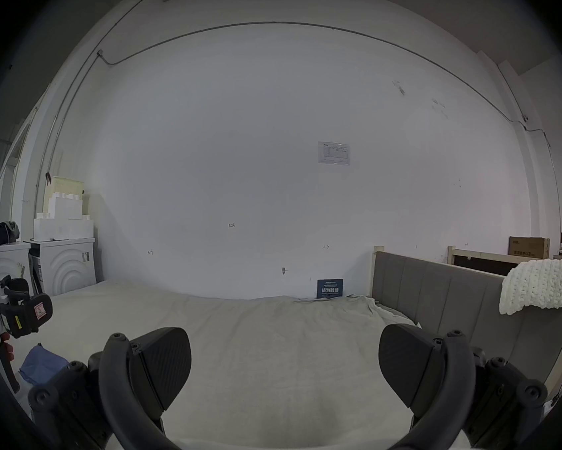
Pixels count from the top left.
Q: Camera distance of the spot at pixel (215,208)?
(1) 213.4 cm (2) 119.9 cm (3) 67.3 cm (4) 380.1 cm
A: (2) 119.9 cm
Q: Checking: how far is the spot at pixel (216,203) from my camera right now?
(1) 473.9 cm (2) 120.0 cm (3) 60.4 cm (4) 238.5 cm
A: (2) 120.0 cm
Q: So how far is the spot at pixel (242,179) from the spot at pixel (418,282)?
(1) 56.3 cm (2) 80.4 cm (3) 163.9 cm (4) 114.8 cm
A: (4) 114.8 cm
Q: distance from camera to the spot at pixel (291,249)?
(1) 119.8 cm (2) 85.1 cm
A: (1) 119.8 cm
